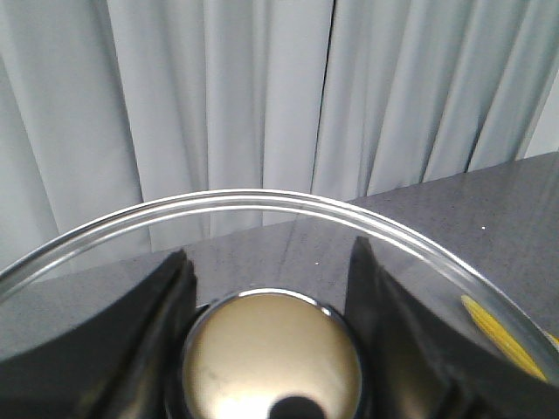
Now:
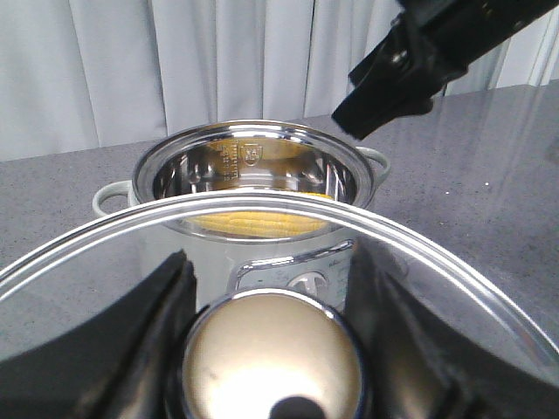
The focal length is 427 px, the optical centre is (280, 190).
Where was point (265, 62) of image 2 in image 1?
[265, 156]
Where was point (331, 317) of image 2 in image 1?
moved
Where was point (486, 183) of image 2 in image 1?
hidden
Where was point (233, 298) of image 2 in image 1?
moved
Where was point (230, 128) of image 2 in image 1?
hidden
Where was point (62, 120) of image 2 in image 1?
[24, 242]
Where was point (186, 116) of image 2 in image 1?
[173, 222]
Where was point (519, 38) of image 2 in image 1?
[551, 104]
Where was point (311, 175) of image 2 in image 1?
hidden
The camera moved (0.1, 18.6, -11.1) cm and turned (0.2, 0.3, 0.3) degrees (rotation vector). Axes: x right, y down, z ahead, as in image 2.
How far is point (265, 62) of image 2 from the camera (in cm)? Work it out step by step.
In image 1: (265, 156)
Lens distortion: small
With the camera's turn undone = (265, 156) rotated by (-0.2, -0.3, -0.3) degrees = (263, 158)
Disparity in y = 158 - 62 = 96 px
Pixels from centre = 158 - 190 = -32 px
Depth = (focal length * move down - pixels from centre * move ahead) / disparity = (427 * 18.6 - (-32) * (-11.1)) / 96 = (7942.2 - 355.2) / 96 = 7587 / 96 = 79.0 cm
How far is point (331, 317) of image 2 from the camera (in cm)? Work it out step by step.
In image 1: it moved, so can't triangulate
Depth by eye ≈ 10.0 cm
